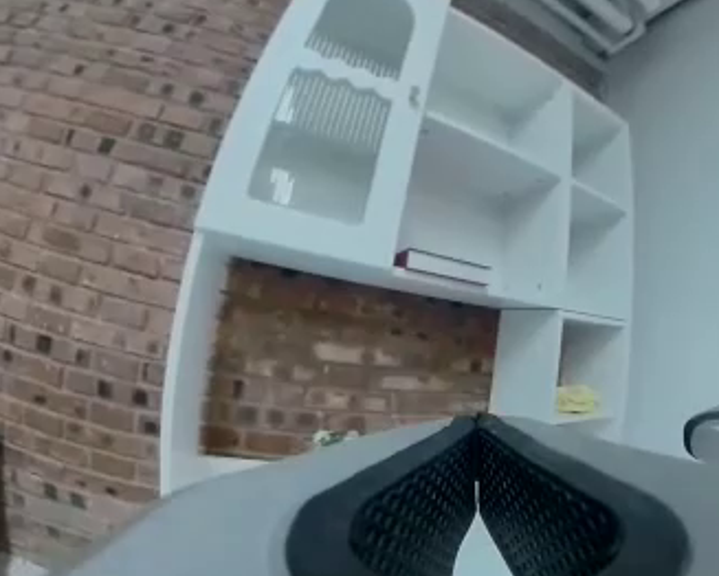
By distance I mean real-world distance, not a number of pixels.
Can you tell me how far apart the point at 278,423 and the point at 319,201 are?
21.38 inches

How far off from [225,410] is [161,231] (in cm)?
41.9

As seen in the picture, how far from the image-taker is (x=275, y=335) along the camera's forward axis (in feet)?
2.62

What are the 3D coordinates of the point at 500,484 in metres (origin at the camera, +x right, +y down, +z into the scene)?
(0.040, 0.063, 0.091)

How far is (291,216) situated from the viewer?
1.639ft

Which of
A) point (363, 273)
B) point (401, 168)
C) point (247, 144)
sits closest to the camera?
point (247, 144)

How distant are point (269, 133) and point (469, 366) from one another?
0.77m

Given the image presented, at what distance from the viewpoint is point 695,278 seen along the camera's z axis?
0.72 meters

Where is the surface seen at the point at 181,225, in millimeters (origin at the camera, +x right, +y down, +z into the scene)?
(-413, -134, 758)

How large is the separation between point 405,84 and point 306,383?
0.69 metres

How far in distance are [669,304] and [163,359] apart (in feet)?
4.83

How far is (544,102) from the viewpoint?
0.76 m

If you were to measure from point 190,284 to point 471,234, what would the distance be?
0.68 metres

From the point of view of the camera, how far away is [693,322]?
2.351 ft

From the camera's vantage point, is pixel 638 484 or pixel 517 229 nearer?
pixel 638 484

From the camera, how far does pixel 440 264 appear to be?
1.830 ft

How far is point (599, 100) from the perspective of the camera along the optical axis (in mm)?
1126

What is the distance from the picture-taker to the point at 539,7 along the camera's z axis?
3.277 feet

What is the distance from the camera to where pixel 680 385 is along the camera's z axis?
735mm

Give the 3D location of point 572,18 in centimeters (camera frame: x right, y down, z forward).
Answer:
(80.6, -112.4, 90.9)

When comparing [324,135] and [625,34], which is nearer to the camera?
[324,135]

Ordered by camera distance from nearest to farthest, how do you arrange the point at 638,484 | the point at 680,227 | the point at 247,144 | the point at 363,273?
the point at 638,484 → the point at 247,144 → the point at 363,273 → the point at 680,227

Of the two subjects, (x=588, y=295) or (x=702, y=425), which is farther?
(x=588, y=295)
